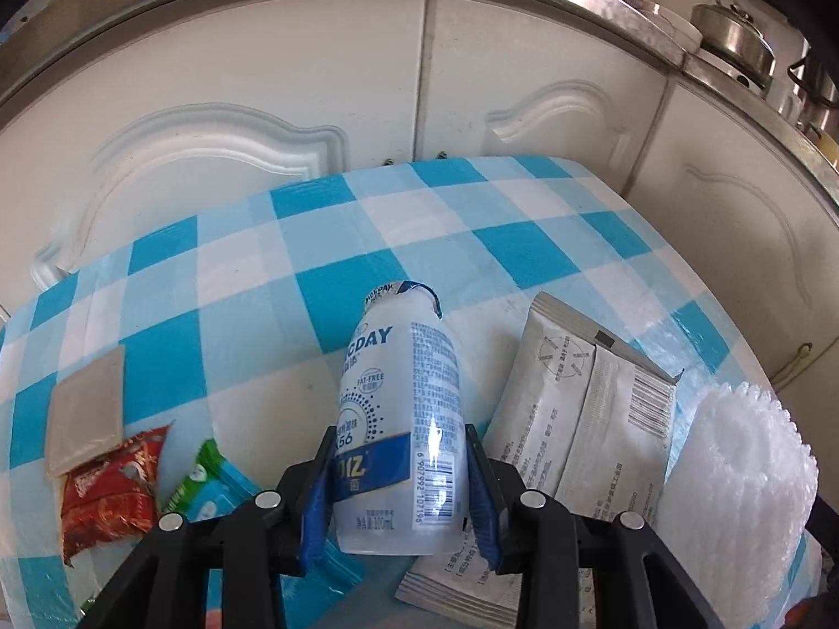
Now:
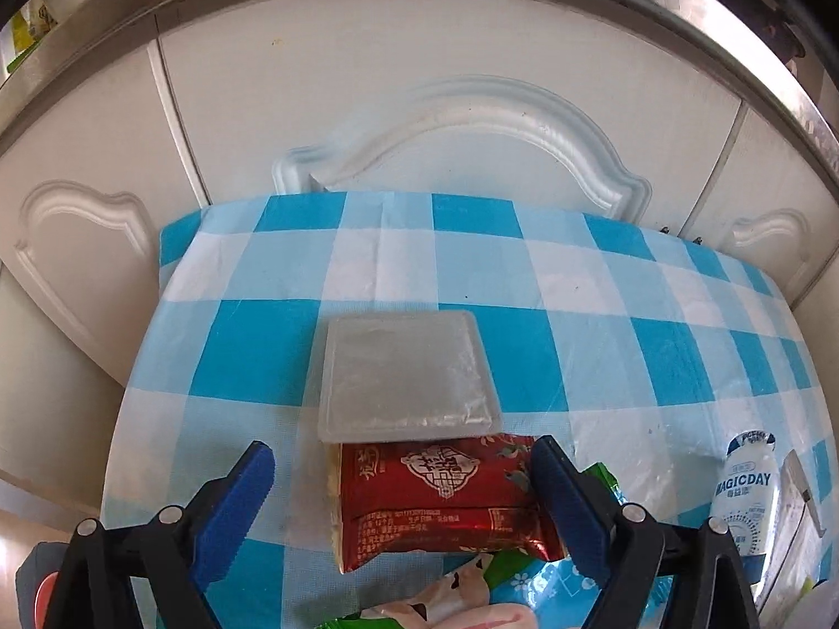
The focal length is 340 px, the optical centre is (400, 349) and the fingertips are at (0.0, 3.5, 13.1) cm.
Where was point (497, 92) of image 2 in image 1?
[148, 130]
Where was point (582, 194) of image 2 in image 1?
[266, 173]
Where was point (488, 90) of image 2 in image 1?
[140, 133]
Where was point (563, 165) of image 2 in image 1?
[232, 159]
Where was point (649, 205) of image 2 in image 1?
[352, 147]
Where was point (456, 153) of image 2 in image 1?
[138, 199]
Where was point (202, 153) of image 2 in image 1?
out of view
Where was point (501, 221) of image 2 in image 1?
[183, 239]
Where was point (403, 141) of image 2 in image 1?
[97, 210]
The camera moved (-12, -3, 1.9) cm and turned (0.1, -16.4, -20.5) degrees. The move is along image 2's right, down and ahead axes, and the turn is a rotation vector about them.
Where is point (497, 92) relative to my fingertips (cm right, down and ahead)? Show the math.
Same point in image 1: (148, 130)
Lens distortion: too large to triangulate
Estimated depth ~ 15.2 cm
Right of the camera ~ 5.7 cm
Down from the camera ~ -15.2 cm
Offset = (right, down, depth) - fingertips = (5.7, -15.2, 15.2) - (0.0, 3.5, 13.1) = (5.7, -18.7, 2.1) cm
Between the fingers? no
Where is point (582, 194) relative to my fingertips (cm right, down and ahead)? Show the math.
Same point in image 1: (266, 173)
Lens distortion: too large to triangulate
Estimated depth ~ 20.8 cm
Right of the camera ~ 13.5 cm
Down from the camera ~ -11.6 cm
Offset = (right, down, depth) - fingertips = (13.5, -11.6, 20.8) - (0.0, 3.5, 13.1) = (13.5, -15.1, 7.7) cm
Between the fingers? no
